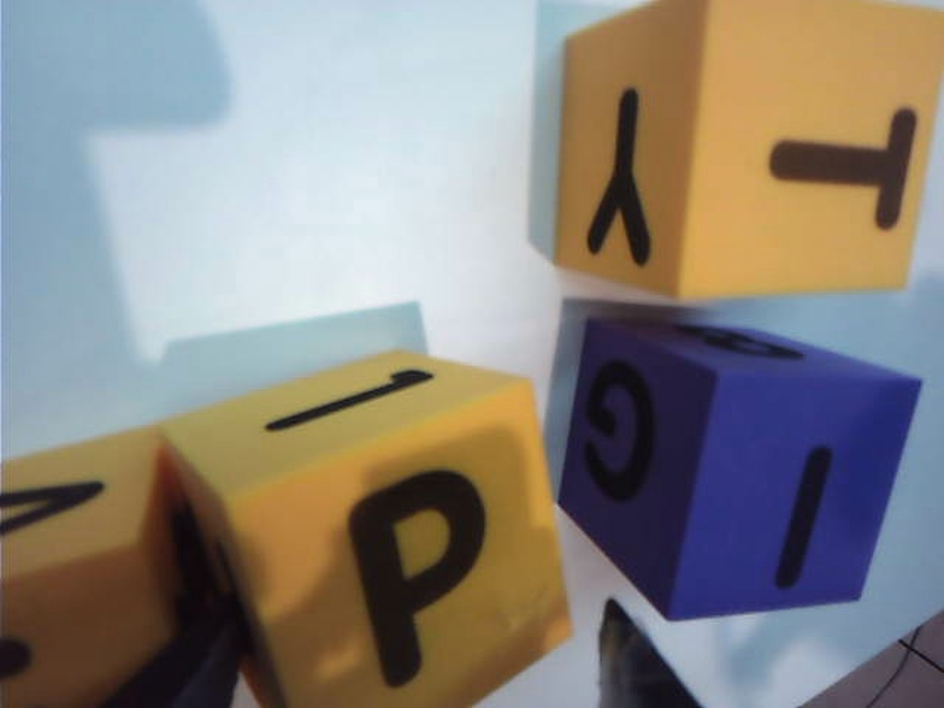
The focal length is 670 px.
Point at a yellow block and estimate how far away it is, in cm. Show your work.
Location: (369, 494)
Edge pixels: (237, 586), (549, 491)
Apparent size = √((549 − 237)² + (586 − 491)²) = 326 px
Actual size ≈ 5.0 cm
Distance = focal length × actual size / apparent size = 670 × 5.0 / 326 = 10.3 cm
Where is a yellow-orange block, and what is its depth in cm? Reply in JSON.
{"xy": [90, 571], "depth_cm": 9.0}
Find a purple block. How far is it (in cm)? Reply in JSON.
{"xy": [735, 453], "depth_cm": 12.4}
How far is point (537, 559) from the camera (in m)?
0.114
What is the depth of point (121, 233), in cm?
12.6
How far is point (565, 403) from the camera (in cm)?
16.7
